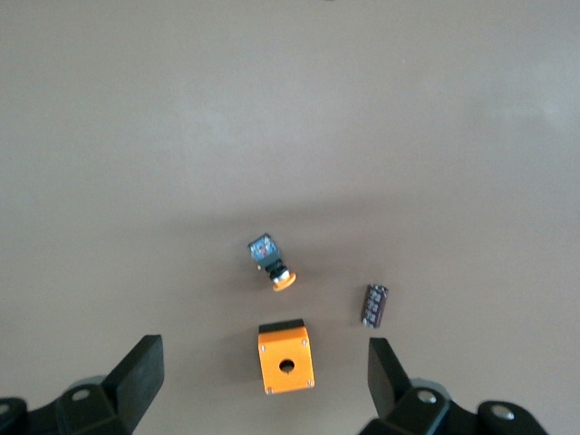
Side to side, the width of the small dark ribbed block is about 3.4 cm.
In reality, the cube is 7.5 cm wide.
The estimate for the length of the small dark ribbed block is 6.9 cm.
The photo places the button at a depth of 51.5 cm.
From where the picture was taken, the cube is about 49.6 cm away.
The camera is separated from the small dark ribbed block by 53.4 cm.
